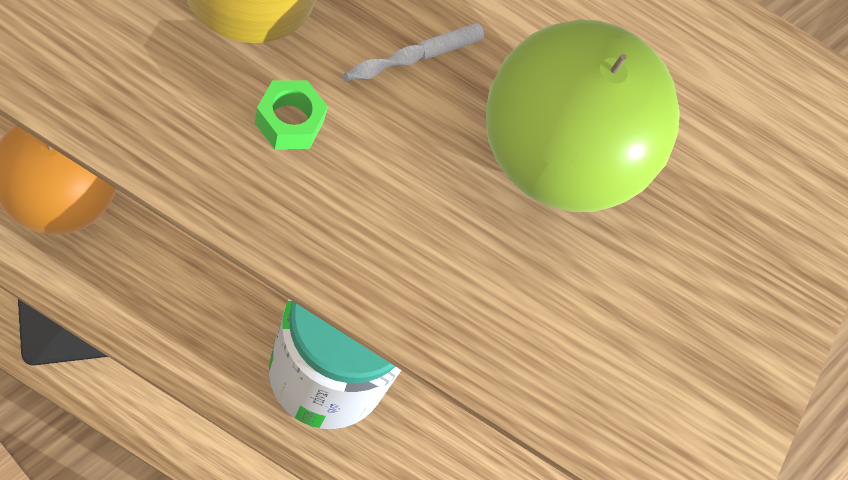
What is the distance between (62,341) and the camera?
94.9 cm

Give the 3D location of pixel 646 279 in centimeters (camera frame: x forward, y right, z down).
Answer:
(47.8, 9.7, 1.7)

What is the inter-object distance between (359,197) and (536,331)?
9.3 cm

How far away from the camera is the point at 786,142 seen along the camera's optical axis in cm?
52.3

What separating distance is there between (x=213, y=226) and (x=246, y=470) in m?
0.548

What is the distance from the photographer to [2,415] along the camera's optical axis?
92.9 cm

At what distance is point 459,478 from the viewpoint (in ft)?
2.316

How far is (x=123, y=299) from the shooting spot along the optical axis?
2.311 ft

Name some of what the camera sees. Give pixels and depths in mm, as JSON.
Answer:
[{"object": "nut", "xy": [295, 98], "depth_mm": 467}]

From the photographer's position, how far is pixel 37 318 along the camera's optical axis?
953 mm

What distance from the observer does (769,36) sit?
54.6cm

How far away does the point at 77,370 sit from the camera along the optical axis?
95.1 centimetres

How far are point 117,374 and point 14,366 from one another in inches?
3.38

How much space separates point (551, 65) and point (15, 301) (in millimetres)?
684

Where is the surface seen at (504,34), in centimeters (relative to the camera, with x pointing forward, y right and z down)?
(51.2, 3.8, -9.6)

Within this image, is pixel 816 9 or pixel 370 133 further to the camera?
pixel 816 9

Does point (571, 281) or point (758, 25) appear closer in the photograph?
point (571, 281)

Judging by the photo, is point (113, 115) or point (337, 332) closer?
point (113, 115)
